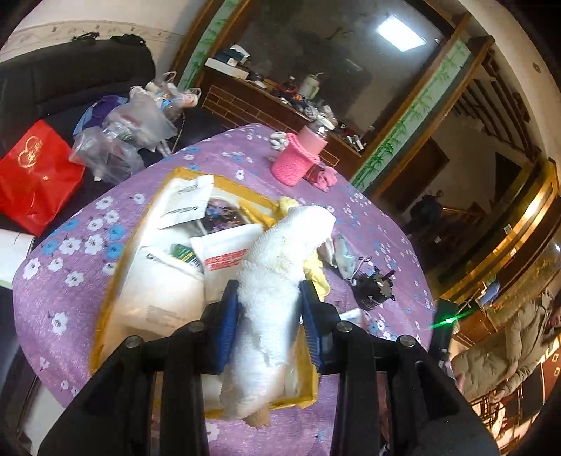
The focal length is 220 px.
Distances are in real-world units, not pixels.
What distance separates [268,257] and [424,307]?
67.2cm

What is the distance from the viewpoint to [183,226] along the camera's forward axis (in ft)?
0.802

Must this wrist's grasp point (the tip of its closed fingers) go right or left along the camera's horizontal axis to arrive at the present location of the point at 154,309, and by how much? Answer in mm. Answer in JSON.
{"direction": "left", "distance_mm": 88}

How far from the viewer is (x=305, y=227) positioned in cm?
15.3

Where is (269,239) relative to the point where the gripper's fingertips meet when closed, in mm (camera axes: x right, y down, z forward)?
(0, -29, 4)

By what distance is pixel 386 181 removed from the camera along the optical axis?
138.4 centimetres

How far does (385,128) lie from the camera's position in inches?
45.23

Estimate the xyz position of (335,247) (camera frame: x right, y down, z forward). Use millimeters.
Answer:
(119, 32, 377)

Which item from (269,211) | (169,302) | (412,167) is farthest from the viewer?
(412,167)

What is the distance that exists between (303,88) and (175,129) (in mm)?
927

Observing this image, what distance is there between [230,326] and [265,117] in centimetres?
135.5

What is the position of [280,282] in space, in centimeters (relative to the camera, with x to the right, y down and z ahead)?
(0.6, 2.8, 11.1)

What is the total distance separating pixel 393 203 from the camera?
388.0 centimetres

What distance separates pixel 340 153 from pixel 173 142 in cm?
99.9

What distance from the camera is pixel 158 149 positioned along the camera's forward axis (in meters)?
0.874

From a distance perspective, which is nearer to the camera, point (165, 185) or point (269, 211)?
point (165, 185)

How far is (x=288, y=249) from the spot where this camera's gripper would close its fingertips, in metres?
0.026

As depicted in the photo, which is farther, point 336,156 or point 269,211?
point 336,156

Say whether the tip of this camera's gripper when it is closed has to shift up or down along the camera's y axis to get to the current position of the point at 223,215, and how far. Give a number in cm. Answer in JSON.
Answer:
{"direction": "up", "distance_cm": 5.2}

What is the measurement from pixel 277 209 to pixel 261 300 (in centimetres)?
26.1

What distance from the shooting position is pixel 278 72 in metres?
1.222

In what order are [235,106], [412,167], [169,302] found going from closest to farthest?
[169,302] → [235,106] → [412,167]

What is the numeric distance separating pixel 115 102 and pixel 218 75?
2.333 ft

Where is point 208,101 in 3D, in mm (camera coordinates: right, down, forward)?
(-408, -858, 1227)

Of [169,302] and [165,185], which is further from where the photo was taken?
[165,185]

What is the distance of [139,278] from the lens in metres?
0.146

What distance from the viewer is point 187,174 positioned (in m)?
0.301
